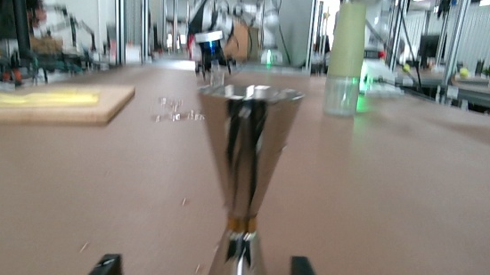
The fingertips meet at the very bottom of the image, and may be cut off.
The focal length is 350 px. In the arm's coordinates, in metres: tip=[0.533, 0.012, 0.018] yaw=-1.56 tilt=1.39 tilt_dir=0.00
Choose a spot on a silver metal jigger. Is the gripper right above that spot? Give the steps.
Silver metal jigger: at (249, 119)
Spot straight below the gripper: (206, 266)
Error right in the picture ≈ 0.017 m
Error up in the picture ≈ -0.002 m
Picture right, in the arm's axes = (cos(yaw), sin(yaw)) = (cos(-1.56), sin(-1.56)) = (0.011, -1.000)
Picture up, in the arm's axes = (-sin(yaw), cos(yaw)) = (1.000, 0.011)
Move = error right · picture right + error up · picture up = 0.017 · (0.011, -1.000) + (-0.002) · (1.000, 0.011) = (-0.002, -0.017) m
Goal = tip + move = (0.533, 0.012) + (-0.002, -0.017) = (0.531, -0.005) m
Distance to move = √((-0.002)² + (-0.017)²) = 0.017 m
Lined up (within 0.02 m)? 0.017 < 0.02, so yes
